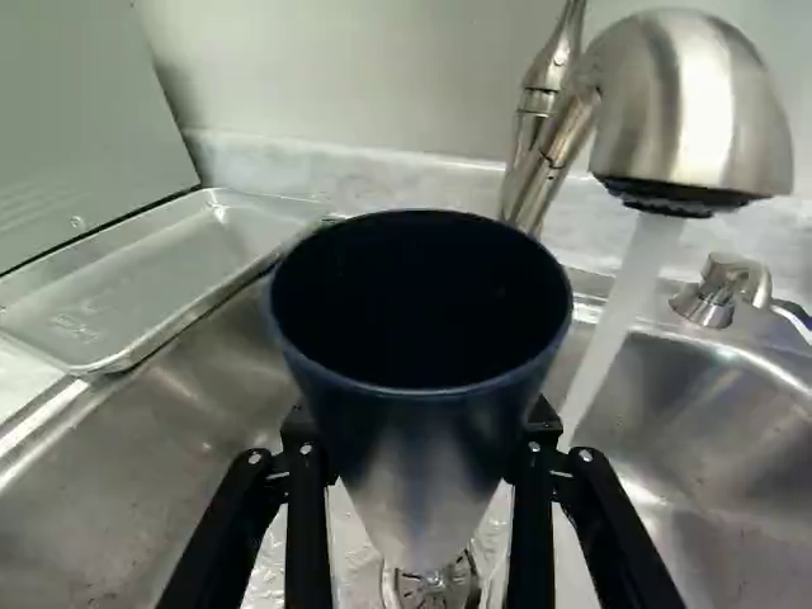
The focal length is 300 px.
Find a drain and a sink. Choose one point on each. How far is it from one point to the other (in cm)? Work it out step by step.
Drain: pixel (434, 589), depth ≈ 29.1 cm
Sink: pixel (747, 432), depth ≈ 24.1 cm
Offset across the image ≈ 31.3 cm
Depth offset = 29.1 - 24.1 = 5.0 cm
Distance = √(offset across the image² + depth offset²) = √(31.3² + 5.0²) = 31.7 cm
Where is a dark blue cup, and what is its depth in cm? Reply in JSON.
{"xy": [416, 424], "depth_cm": 6.3}
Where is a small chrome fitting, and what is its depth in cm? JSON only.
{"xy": [716, 291], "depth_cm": 25.9}
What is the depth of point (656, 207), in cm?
8.5
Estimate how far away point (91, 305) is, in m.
0.271
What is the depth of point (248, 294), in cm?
29.6
